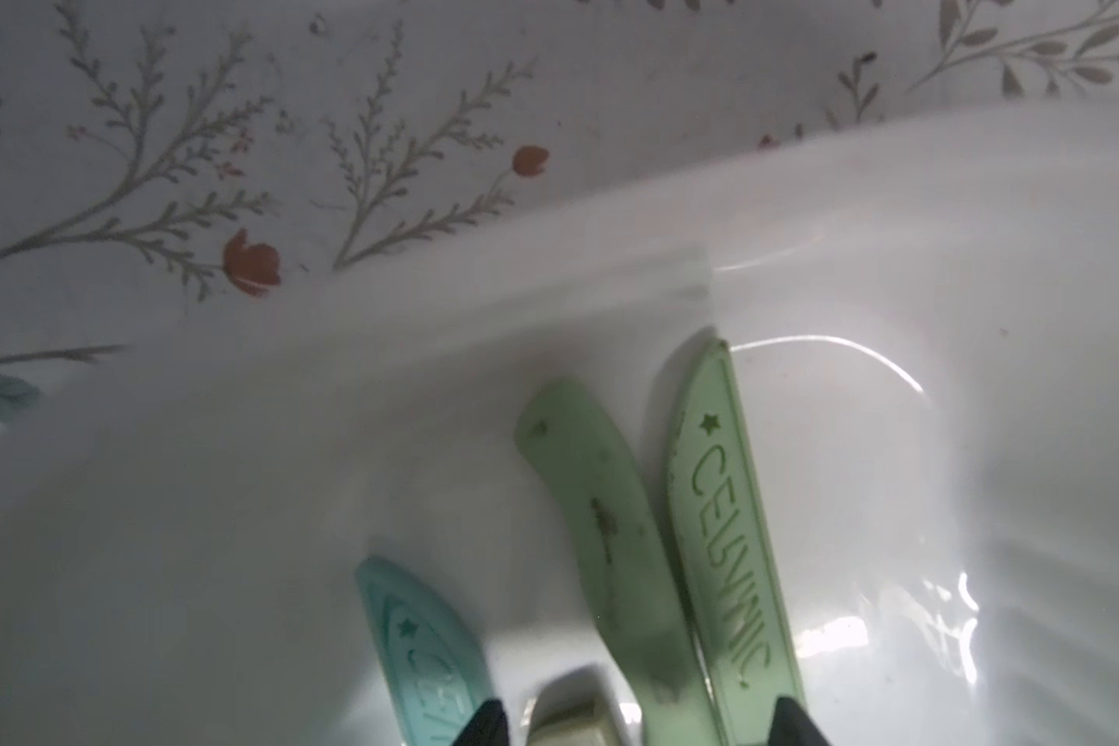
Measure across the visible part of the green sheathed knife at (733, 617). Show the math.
True span ≈ 1.9 cm
Edges: (696, 625), (785, 606)
Apparent span = √((785 − 696)² + (625 − 606)²) = 91 px
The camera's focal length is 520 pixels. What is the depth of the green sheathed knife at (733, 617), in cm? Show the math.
Distance from the camera = focal length × true span / apparent span = 520 × 1.9 / 91 = 10.9 cm
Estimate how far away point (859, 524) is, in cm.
11.4
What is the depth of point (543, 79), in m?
0.101
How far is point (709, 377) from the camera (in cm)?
10.4
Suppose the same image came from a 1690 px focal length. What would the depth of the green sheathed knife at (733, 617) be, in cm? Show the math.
Distance from the camera = focal length × true span / apparent span = 1690 × 1.9 / 91 = 35.3 cm
